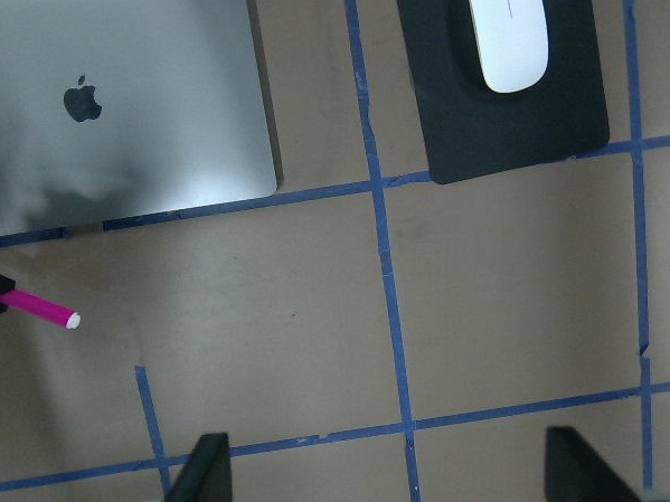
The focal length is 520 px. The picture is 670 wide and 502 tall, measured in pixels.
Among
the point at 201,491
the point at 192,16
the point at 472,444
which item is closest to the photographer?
the point at 201,491

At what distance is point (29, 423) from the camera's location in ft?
1.67

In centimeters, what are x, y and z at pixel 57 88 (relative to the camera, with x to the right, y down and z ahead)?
(-23.6, -13.8, 44.7)

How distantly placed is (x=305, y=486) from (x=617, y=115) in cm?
46.1

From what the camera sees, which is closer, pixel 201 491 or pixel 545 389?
pixel 201 491

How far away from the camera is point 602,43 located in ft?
1.47

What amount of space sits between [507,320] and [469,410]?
0.323 ft

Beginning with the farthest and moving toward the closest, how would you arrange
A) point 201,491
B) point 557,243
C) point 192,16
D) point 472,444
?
point 472,444
point 557,243
point 192,16
point 201,491

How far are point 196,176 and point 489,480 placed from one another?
414 mm

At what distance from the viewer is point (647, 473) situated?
52.4 cm

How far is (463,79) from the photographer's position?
45.2cm

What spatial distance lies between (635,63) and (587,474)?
0.45 m

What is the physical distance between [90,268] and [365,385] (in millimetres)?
279

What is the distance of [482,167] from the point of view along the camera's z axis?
1.528 ft

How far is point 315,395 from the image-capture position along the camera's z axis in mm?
506

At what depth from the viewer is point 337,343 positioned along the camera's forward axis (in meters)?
0.50

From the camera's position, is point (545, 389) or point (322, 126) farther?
point (545, 389)

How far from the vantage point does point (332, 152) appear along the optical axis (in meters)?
0.46

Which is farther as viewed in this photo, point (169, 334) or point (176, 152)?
point (169, 334)

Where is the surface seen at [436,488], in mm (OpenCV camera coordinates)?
(103, 241, 525)

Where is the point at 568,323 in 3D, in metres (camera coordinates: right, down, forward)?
(0.224, 0.070, 0.495)

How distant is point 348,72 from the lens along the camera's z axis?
0.45 metres

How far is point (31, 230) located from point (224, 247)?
0.566ft
